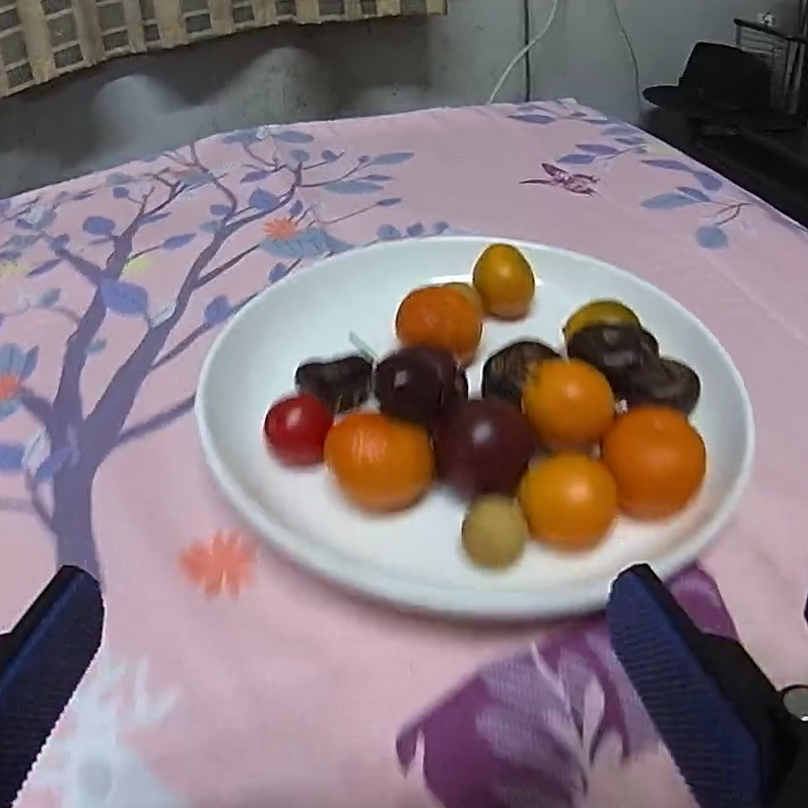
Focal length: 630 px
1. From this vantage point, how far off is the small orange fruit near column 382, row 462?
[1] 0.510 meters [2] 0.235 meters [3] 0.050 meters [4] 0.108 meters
[2] 0.235 meters
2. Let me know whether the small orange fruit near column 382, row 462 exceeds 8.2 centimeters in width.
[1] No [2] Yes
[1] No
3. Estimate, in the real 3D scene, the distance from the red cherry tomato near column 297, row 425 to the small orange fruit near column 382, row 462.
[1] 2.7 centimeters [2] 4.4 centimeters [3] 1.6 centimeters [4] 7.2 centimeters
[2] 4.4 centimeters
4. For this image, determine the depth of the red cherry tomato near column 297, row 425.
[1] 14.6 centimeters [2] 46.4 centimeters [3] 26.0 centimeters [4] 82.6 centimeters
[3] 26.0 centimeters
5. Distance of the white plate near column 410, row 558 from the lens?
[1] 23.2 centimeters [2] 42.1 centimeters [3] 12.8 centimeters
[1] 23.2 centimeters
